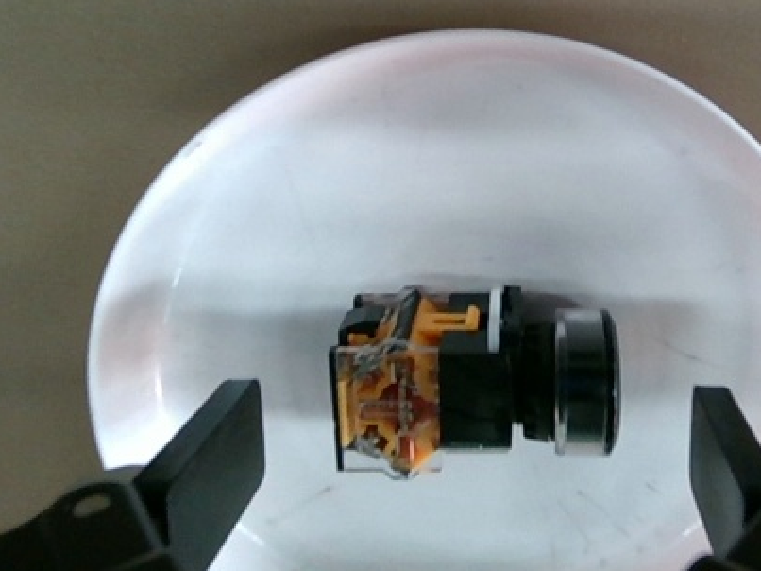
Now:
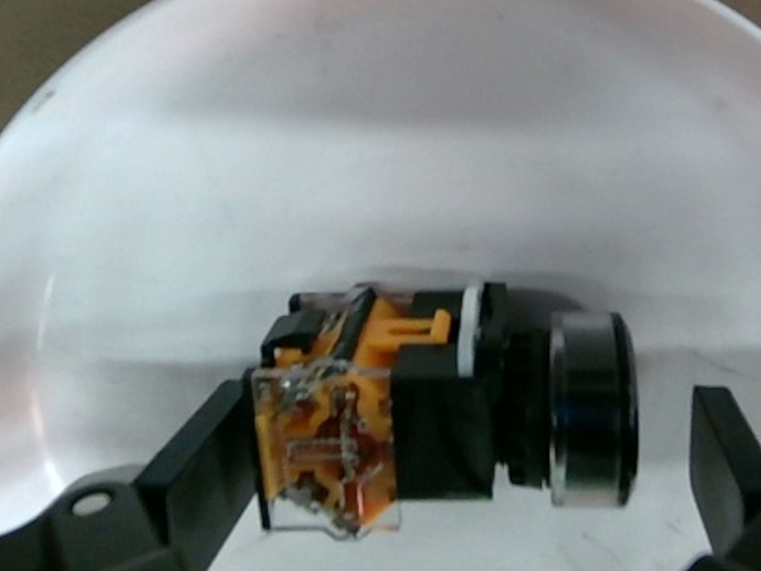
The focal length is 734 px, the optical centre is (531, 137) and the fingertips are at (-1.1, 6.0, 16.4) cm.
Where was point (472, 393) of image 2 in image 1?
[497, 366]
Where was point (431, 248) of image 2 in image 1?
[463, 259]
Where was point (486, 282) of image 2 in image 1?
[505, 286]
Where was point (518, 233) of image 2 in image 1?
[528, 247]
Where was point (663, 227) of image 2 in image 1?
[640, 243]
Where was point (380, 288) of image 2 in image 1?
[424, 290]
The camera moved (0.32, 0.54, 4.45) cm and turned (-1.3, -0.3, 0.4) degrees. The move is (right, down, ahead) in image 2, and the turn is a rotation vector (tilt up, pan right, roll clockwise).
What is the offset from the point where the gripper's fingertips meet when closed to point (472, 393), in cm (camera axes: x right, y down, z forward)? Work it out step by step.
Match in image 1: (497, 366)
Lens distortion: small
Corrected for the turn = (497, 366) rotated by (1.3, 0.3, -0.4) degrees = (503, 348)
Shift in y = 348 - 393 = -45 px
Pixels from centre = 348 - 137 = 211 px
Depth = (focal length × move down - pixels from centre × move ahead) / shift = (734 × 0.54 - 211 × 4.45) / (-45) = (396.36 - 938.95) / (-45) = -542.59 / (-45) = 12.1 cm
Right of the camera = (x - centre x) × depth / focal length = (472 - 531) × 12.1 / 734 = -1.0 cm
Down from the camera = (y - centre y) × depth / focal length = (393 - 137) × 12.1 / 734 = 4.2 cm
Offset = (right, down, depth) - fingertips = (-1.0, 4.2, 12.1) - (-1.1, 6.0, 16.4) = (0.1, -1.8, -4.3) cm
Would the fingertips close on that exact spot? no
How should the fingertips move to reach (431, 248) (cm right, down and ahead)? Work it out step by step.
Match in image 1: (463, 259)
Lens distortion: small
Corrected for the turn = (463, 259) rotated by (1.3, 0.3, -0.4) degrees = (468, 242)
Shift in x = 468 - 431 = 37 px
Pixels from centre = 468 - 531 = -63 px
Depth = (focal length × move right - pixels from centre × move ahead) / shift = (734 × 0.32 - (-63) × 4.45) / 37 = (234.88 - (-280.35)) / 37 = 515.23 / 37 = 13.9 cm
Right of the camera = (x - centre x) × depth / focal length = (431 - 531) × 13.9 / 734 = -1.9 cm
Down from the camera = (y - centre y) × depth / focal length = (248 - 137) × 13.9 / 734 = 2.1 cm
Offset = (right, down, depth) - fingertips = (-1.9, 2.1, 13.9) - (-1.1, 6.0, 16.4) = (-0.8, -3.9, -2.5) cm
Would the fingertips close on that exact spot? no
